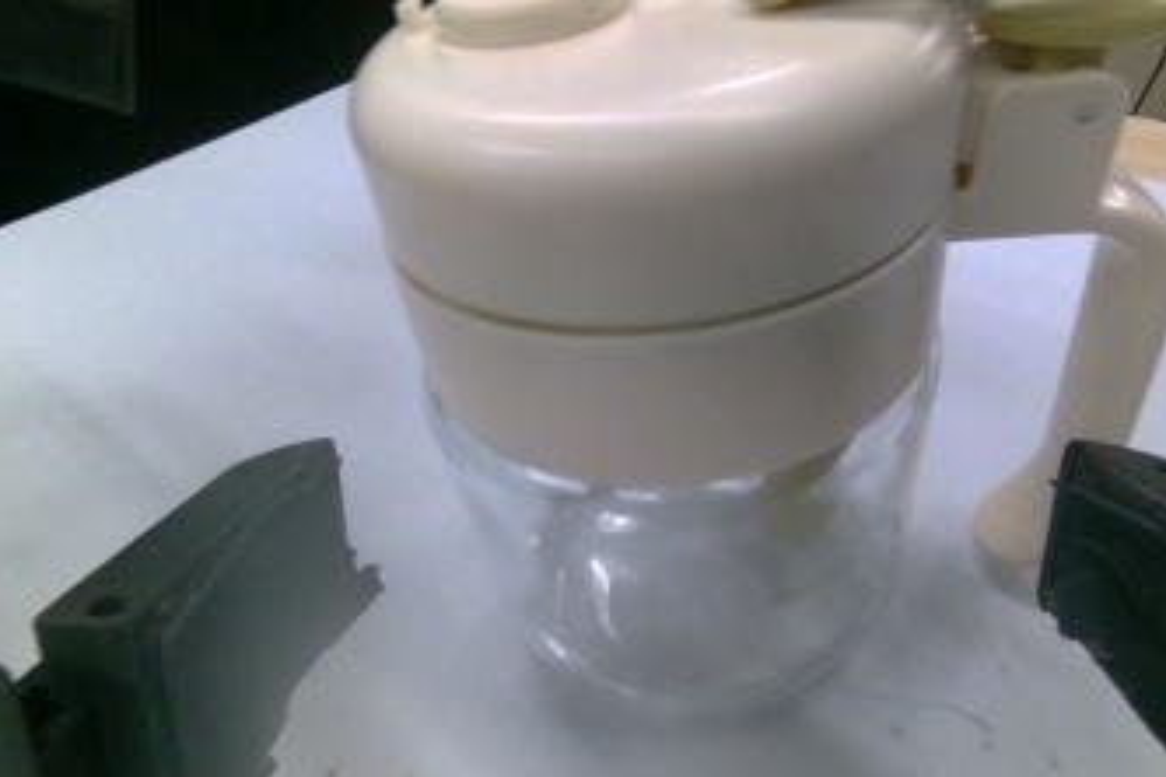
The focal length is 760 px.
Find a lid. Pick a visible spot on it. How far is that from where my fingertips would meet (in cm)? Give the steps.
Where the fingertips would meet: at (681, 478), depth ≈ 11.2 cm
Lid: at (653, 162), depth ≈ 7.1 cm
Forward = object depth − fingertip depth = 7.1 − 11.2 = -4.1 cm
Right of the fingertips ≈ -0.6 cm
Down from the fingertips ≈ -3.3 cm
Straight-line distance = √(forward² + right² + down²) = √((-4.1)² + (-0.6)² + (-3.3)²) = 5.3 cm
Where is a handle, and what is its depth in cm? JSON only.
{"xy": [1136, 278], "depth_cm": 10.8}
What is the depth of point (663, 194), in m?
0.072
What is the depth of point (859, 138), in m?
0.074
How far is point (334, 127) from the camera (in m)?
0.400
